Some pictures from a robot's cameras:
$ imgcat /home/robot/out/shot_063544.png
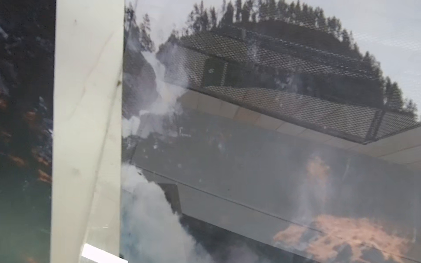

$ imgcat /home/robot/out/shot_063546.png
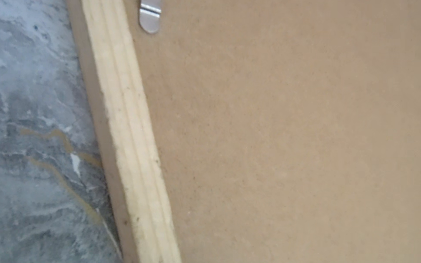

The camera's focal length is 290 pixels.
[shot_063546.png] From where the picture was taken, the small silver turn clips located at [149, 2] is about 12.1 cm away.
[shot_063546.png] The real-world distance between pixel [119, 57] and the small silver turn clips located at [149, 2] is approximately 3.3 cm.
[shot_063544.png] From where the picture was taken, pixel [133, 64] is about 12.5 cm away.
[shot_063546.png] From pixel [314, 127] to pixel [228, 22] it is 6.2 cm.
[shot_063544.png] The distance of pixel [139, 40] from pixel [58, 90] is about 3.8 cm.
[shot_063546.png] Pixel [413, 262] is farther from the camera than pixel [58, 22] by 6.1 cm.
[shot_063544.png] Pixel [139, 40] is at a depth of 12.7 cm.
